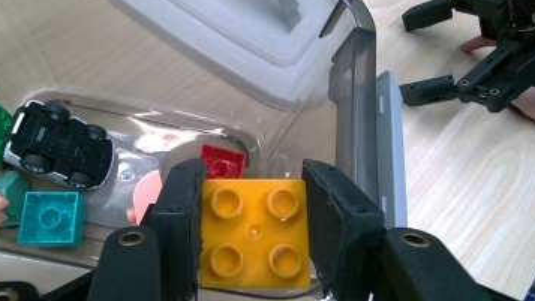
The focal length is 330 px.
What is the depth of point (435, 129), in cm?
29.2
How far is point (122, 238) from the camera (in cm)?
7.0
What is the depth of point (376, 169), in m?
0.129
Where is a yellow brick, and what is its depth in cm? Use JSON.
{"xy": [252, 232], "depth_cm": 9.9}
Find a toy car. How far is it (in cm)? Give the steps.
Location: (59, 146)
Edge pixels: (11, 125), (113, 164)
Span in pixels = sqrt((113 - 11)^2 + (164 - 125)^2) = 109 px
Actual span: about 6.6 cm
Distance = focal length * actual span / span in pixels = 330 * 6.6 / 109 = 20.0 cm
